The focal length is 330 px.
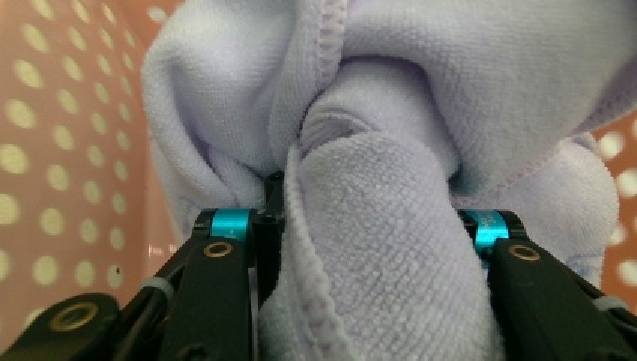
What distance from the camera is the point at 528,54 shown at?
78 mm

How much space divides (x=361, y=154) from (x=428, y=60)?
2.8cm

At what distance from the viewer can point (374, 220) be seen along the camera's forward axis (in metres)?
0.065

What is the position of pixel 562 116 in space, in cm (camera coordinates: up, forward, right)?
(1.7, 8.6, 6.6)

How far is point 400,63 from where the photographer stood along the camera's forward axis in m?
0.082

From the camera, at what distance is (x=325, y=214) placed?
7.0 cm

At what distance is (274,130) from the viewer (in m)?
0.096

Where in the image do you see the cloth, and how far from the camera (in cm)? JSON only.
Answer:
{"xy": [376, 248], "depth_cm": 6.2}

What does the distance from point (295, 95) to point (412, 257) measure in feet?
0.167

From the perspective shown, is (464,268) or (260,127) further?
(260,127)

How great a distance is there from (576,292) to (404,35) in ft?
0.210

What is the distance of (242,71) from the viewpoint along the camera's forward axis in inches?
3.58

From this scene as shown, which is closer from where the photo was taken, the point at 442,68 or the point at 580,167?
the point at 442,68

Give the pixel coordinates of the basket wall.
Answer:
[68, 136]

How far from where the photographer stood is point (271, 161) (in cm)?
11.1

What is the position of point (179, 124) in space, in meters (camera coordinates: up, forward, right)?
(0.017, 0.100, -0.043)

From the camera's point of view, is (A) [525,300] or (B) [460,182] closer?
(A) [525,300]

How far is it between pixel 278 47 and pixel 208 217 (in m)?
0.051

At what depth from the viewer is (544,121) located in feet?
0.283
